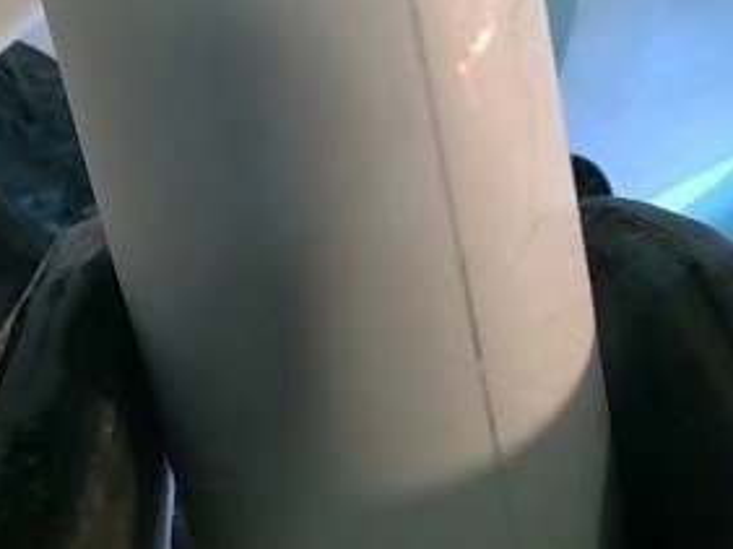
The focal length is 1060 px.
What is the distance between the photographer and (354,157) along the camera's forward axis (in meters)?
0.064

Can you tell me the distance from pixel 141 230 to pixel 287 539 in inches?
0.92

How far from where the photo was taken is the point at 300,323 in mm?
67

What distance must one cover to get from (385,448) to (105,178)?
0.027 meters

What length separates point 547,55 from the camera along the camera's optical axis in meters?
0.070

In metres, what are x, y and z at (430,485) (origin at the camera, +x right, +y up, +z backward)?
(0.004, -0.013, -0.069)

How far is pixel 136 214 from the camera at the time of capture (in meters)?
0.070

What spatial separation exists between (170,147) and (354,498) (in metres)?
0.026

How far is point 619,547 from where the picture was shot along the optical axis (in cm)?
7.4

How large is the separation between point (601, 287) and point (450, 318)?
15 millimetres

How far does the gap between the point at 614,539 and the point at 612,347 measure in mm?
13

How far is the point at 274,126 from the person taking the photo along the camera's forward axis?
64mm

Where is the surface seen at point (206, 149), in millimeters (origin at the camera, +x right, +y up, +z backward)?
(-10, 8, -66)

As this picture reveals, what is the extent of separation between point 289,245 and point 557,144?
0.064ft

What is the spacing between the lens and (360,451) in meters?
0.069

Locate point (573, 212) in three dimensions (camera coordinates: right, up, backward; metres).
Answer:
(0.014, 0.004, -0.072)

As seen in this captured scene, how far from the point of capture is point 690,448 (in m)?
0.067

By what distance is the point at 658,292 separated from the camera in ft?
0.238
